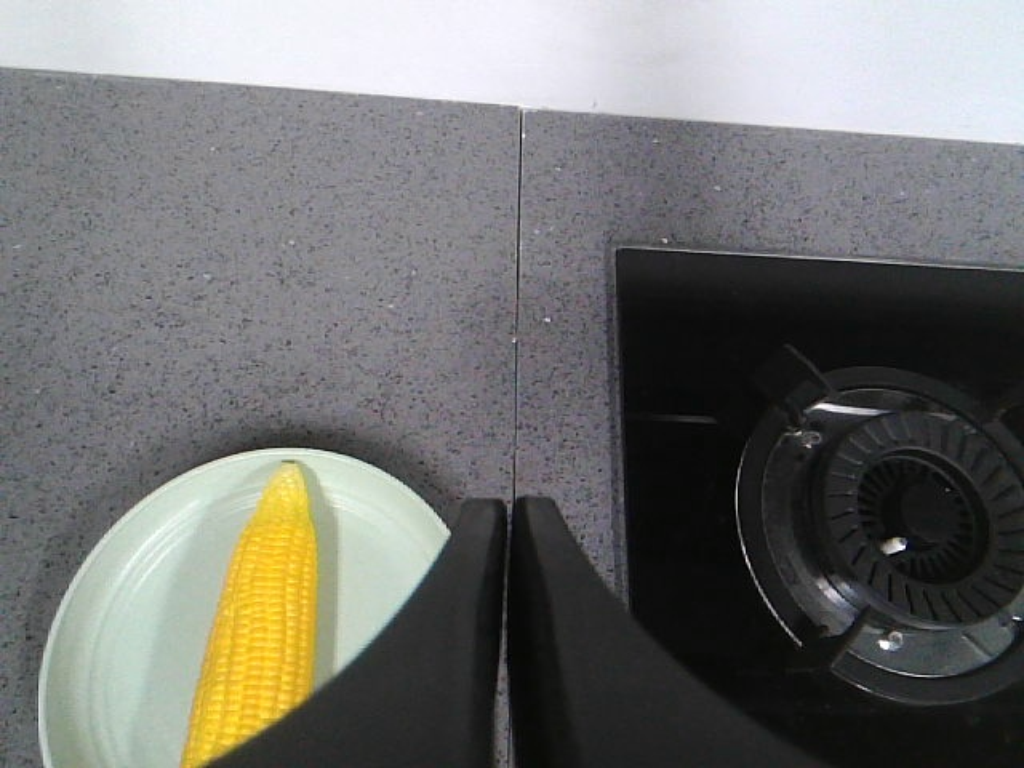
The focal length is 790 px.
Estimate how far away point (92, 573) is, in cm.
37.0
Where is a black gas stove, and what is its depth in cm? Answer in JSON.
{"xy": [823, 408], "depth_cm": 43.4}
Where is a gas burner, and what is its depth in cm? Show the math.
Pixel: (880, 488)
Edge pixels: (880, 368), (880, 695)
Apparent span = 695 - 368 = 327 px
Real span ≈ 17.3 cm
Distance from the camera = focal length * real span / apparent span = 790 * 17.3 / 327 = 41.8 cm
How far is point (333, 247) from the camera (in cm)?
46.8
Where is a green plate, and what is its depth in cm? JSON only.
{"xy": [125, 644], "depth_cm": 36.6}
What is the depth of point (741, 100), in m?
0.52
